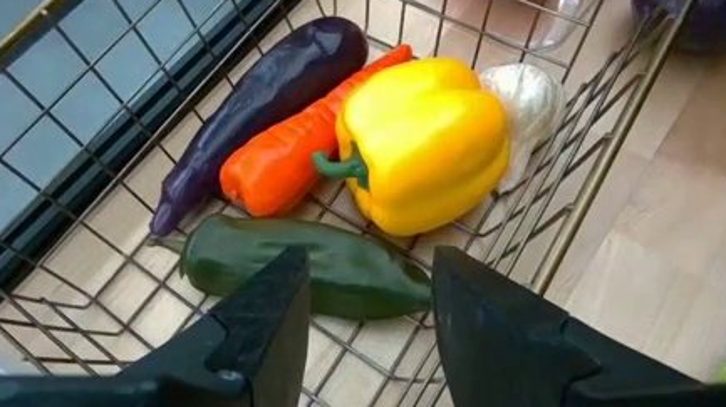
Operator: If the yellow pepper seen at <428, 139> were turned to face toward the carrot seen at <287, 156>, which way would it face in the image, right or left?
A. right
B. left
Robot: B.
Operator: Suppose the yellow pepper seen at <428, 139> gets carried past the carrot seen at <287, 156> to its far side. Would it go left or right across the image?
A. left
B. right
Robot: A.
Operator: If a tag for the gripper must sit beside it facing away from the eggplant seen at <260, 96>, should it go on the gripper's right or left side?
A. right
B. left
Robot: A.
